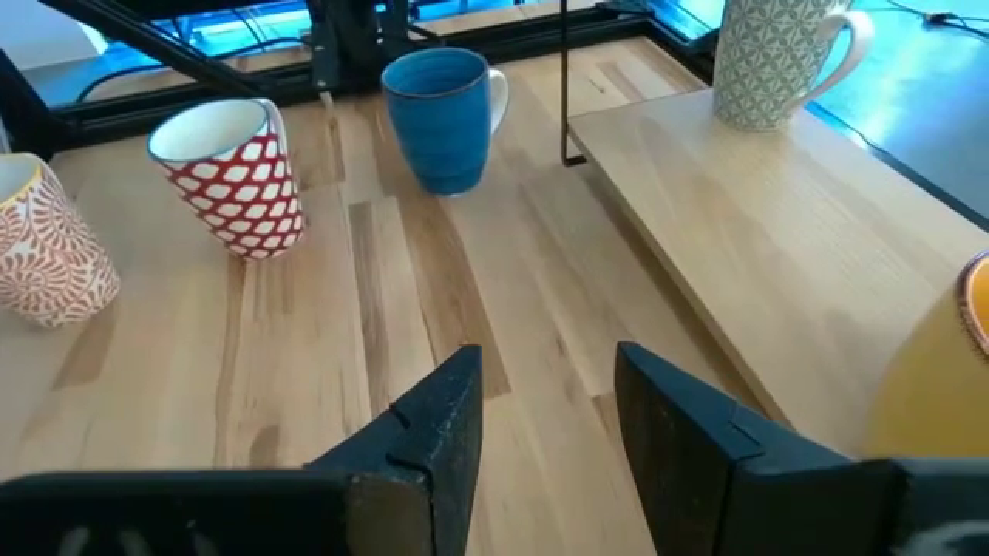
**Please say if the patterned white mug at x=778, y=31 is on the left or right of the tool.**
It's right for the patterned white mug at x=778, y=31.

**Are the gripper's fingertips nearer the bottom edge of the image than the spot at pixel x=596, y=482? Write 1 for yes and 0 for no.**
0.

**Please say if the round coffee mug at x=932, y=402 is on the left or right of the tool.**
It's right for the round coffee mug at x=932, y=402.

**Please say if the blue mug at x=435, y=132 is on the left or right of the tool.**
It's left for the blue mug at x=435, y=132.

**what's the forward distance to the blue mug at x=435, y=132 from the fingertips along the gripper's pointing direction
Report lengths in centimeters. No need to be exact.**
Roughly 32 cm.

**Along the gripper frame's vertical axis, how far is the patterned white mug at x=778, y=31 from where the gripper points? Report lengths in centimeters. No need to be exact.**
Go 9 cm up.

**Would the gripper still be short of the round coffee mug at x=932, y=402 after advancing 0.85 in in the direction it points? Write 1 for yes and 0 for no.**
1

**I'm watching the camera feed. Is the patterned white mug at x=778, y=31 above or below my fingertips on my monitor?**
In the frame, the patterned white mug at x=778, y=31 is above the fingertips.

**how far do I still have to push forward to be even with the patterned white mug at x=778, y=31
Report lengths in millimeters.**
Approximately 290 mm.

